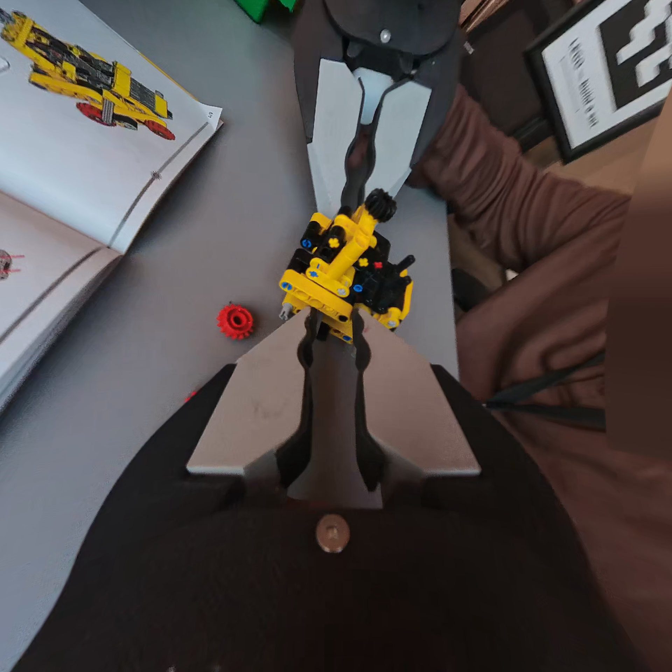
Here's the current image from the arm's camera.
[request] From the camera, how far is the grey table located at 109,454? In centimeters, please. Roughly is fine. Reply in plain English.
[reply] The grey table located at 109,454 sits 10 centimeters from the camera.
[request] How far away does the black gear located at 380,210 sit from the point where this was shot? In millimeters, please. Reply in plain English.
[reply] The camera is separated from the black gear located at 380,210 by 125 millimeters.
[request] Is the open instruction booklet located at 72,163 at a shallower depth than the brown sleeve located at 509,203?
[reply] yes
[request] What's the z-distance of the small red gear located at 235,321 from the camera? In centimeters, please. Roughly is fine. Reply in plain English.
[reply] Seen from the camera, the small red gear located at 235,321 lies at a depth of 14 centimeters.
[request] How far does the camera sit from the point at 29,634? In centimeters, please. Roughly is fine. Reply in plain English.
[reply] Seen from the camera, the point at 29,634 lies at a depth of 8 centimeters.
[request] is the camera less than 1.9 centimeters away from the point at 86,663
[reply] no
